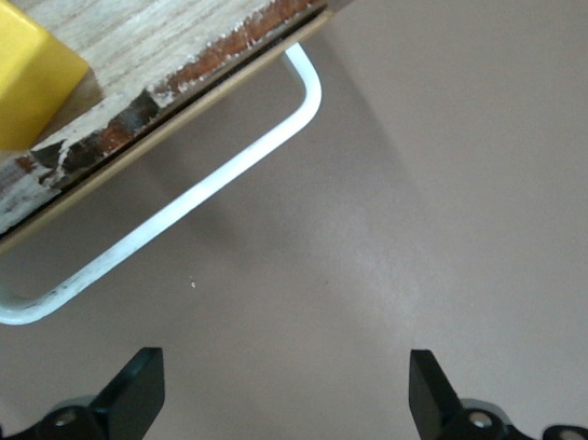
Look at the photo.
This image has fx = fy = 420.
Find: distance between gripper tips and the block at (21, 71). Report lengths in cm.
Answer:
14.3
